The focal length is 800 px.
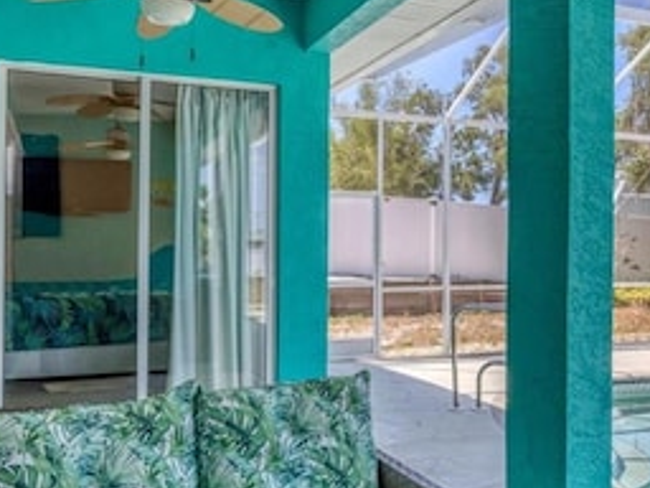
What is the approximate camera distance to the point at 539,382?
8.38ft

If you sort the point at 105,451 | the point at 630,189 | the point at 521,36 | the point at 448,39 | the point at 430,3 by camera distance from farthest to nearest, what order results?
the point at 630,189 → the point at 448,39 → the point at 430,3 → the point at 521,36 → the point at 105,451

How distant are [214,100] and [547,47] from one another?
10.4ft

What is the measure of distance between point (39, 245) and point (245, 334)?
138 centimetres

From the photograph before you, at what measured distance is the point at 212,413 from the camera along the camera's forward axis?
2410 millimetres

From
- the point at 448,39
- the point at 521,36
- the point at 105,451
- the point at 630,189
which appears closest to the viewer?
the point at 105,451

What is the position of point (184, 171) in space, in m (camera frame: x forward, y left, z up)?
(5.28, 0.89, 0.47)

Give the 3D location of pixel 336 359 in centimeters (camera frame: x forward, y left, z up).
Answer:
(837, -15, -120)

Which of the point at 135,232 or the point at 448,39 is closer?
the point at 135,232

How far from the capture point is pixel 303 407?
2.45 metres

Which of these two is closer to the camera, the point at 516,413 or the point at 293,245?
the point at 516,413

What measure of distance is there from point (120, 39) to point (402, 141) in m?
4.01

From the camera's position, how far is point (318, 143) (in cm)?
546

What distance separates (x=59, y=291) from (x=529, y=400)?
136 inches

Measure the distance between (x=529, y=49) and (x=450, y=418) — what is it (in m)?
3.61

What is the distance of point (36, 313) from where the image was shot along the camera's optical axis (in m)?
5.12

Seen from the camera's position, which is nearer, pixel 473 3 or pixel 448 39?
pixel 473 3

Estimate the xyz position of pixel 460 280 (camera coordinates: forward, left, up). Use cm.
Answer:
(859, -151, -40)

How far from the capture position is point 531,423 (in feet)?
8.52

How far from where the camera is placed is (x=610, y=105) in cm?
246

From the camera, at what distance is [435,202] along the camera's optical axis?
8.52 meters

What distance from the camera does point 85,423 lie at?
229 centimetres

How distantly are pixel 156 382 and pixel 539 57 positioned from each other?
360 cm
